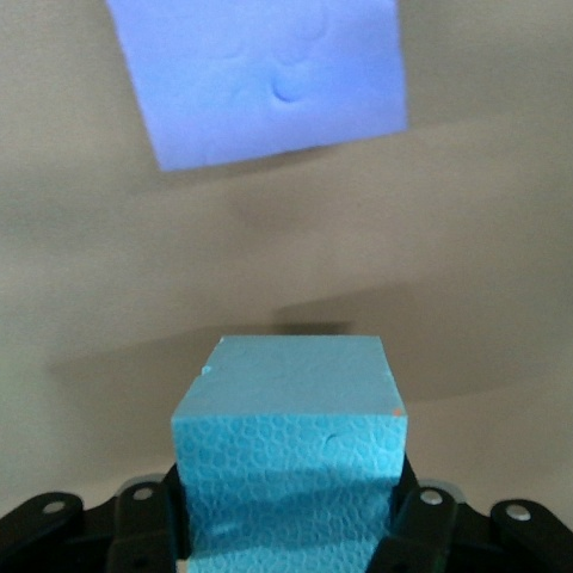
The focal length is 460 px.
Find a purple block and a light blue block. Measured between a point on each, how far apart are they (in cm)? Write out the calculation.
Purple block: at (257, 76), depth ≈ 10.3 cm
Light blue block: at (289, 442), depth ≈ 11.4 cm
Gap across the image ≈ 8.6 cm
Depth gap = 11.4 - 10.3 = 1.1 cm
Straight-line distance = √(gap across the image² + depth gap²) = √(8.6² + 1.1²) = 8.7 cm
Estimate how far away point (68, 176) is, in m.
0.165
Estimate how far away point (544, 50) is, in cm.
15.9
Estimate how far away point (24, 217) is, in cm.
17.1
